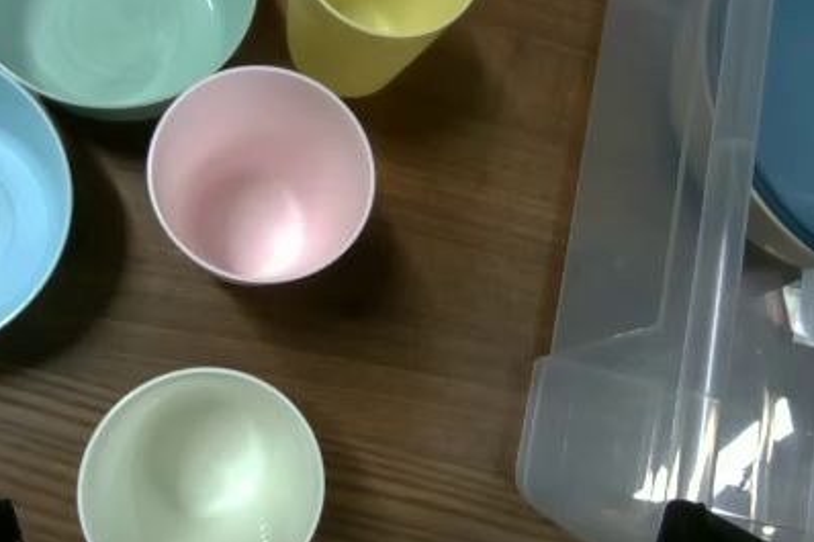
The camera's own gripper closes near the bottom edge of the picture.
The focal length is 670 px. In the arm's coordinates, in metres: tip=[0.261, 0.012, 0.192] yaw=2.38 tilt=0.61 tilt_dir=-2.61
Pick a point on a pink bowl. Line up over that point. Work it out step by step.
Pink bowl: pixel (260, 154)
Going straight down, the gripper lands at: (252, 435)
Offset right in the image: about 0.000 m
Offset up in the image: about 0.119 m
Image right, in the arm's axes = (cos(yaw), sin(yaw)) = (cos(2.38), sin(2.38)) = (-0.724, 0.690)
Image up, in the arm's axes = (-sin(yaw), cos(yaw)) = (-0.690, -0.724)
Move = offset right * image right + offset up * image up = 0.000 * (-0.724, 0.690) + 0.119 * (-0.690, -0.724) = (-0.082, -0.086) m
Target = tip + move = (0.261, 0.012) + (-0.082, -0.086) = (0.179, -0.074) m
Length of the move = sqrt((-0.082)^2 + (-0.086)^2) = 0.119 m
Lined up already (within 0.02 m)? 0.119 >= 0.02, so no
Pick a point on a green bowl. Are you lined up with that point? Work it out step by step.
Green bowl: pixel (105, 11)
Going straight down, the gripper lands at: (252, 435)
Offset right in the image: about -0.072 m
Offset up in the image: about 0.190 m
Image right, in the arm's axes = (cos(yaw), sin(yaw)) = (cos(2.38), sin(2.38)) = (-0.724, 0.690)
Image up, in the arm's axes = (-sin(yaw), cos(yaw)) = (-0.690, -0.724)
Move = offset right * image right + offset up * image up = -0.072 * (-0.724, 0.690) + 0.190 * (-0.690, -0.724) = (-0.079, -0.187) m
Target = tip + move = (0.261, 0.012) + (-0.079, -0.187) = (0.182, -0.175) m
Length of the move = sqrt((-0.079)^2 + (-0.187)^2) = 0.203 m
Lined up (within 0.02 m)? 0.203 >= 0.02, so no
